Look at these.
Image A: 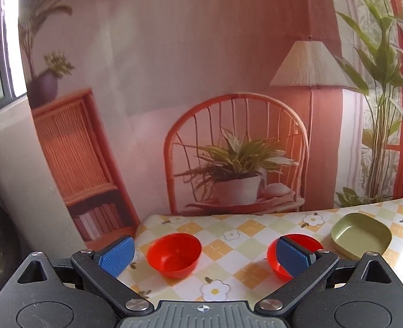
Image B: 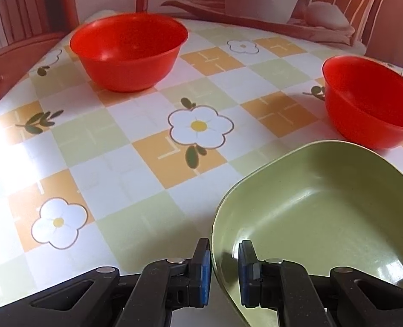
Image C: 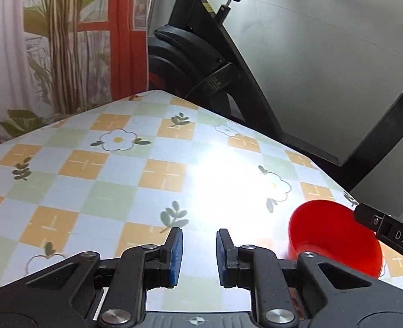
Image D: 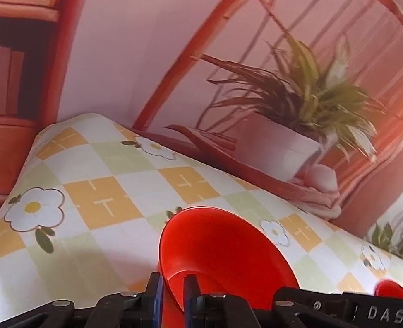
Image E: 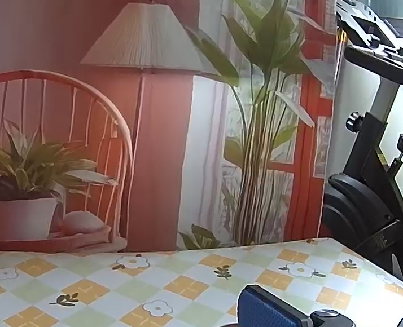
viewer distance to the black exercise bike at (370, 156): 105.3 centimetres
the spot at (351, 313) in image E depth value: 63.1 centimetres
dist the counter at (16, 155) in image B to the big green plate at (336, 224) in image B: 25.6 centimetres
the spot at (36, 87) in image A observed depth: 46.7 centimetres
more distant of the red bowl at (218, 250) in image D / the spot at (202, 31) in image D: The spot at (202, 31) in image D
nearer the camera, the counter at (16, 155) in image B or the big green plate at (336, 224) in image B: The big green plate
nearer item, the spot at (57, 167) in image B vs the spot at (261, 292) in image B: The spot at (261, 292) in image B
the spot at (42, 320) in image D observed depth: 7.5 centimetres
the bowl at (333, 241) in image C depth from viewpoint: 29.4 centimetres
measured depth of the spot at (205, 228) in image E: 95.0 centimetres
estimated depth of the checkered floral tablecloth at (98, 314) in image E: 56.0 centimetres
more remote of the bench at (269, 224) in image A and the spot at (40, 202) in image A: The spot at (40, 202) in image A
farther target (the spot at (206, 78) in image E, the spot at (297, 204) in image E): The spot at (297, 204) in image E
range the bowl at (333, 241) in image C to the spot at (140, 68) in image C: 57.9 centimetres
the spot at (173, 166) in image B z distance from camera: 24.7 centimetres
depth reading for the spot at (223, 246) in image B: 15.4 centimetres
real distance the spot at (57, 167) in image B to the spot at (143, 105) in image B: 10.1 centimetres
